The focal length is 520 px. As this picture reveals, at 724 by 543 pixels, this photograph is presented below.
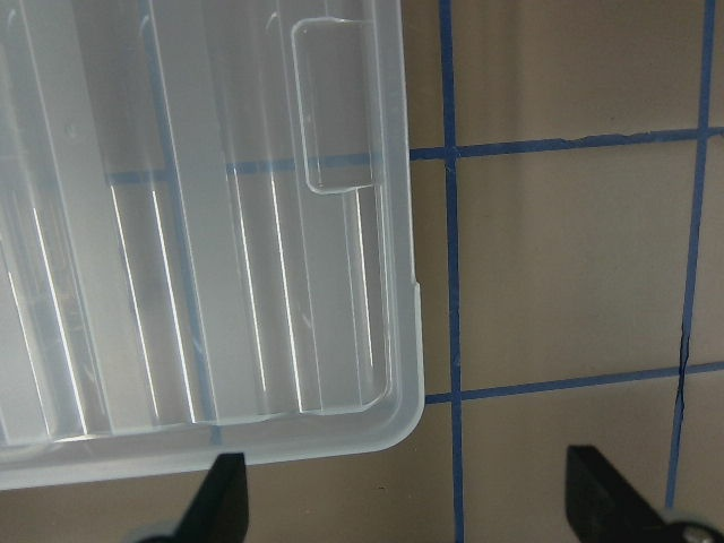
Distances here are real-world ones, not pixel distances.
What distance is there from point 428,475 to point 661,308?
11.51 inches

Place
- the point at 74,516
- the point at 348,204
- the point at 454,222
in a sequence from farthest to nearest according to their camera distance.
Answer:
1. the point at 74,516
2. the point at 454,222
3. the point at 348,204

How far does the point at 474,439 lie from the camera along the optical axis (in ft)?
1.774

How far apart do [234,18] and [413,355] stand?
0.312 meters

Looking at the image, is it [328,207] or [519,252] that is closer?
[328,207]

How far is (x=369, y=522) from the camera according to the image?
1.817 feet

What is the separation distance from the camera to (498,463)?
55.1 cm

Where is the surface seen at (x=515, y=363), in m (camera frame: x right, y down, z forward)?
(0.147, 0.096, 0.524)

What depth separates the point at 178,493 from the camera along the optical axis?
0.524 metres

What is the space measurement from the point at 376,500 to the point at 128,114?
1.440 ft

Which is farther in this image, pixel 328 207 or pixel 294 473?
pixel 294 473

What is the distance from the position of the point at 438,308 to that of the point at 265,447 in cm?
23.1

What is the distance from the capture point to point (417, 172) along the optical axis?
46.8 cm

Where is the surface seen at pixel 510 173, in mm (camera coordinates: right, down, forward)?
(129, -86, 476)

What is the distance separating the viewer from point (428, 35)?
44.0cm

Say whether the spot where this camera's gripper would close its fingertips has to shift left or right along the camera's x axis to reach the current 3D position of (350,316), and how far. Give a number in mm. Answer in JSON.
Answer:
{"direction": "left", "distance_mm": 27}

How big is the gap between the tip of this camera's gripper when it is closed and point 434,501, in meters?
0.442

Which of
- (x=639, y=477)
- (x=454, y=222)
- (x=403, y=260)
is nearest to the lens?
(x=403, y=260)

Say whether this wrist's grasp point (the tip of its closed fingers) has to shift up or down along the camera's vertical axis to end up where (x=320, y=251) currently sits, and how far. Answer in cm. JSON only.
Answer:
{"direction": "up", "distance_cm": 7.4}

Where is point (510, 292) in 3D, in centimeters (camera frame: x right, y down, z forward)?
(13.7, 2.4, 50.4)

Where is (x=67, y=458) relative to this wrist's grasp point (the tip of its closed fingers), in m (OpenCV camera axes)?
(-0.195, 0.057, 0.158)

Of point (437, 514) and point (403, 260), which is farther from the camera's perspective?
point (437, 514)

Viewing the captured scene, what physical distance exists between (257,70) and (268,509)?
1.398ft

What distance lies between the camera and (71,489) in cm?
51.1

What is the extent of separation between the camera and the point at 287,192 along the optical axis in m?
0.449

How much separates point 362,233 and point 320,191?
0.165ft

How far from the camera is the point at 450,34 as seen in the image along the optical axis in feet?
1.448
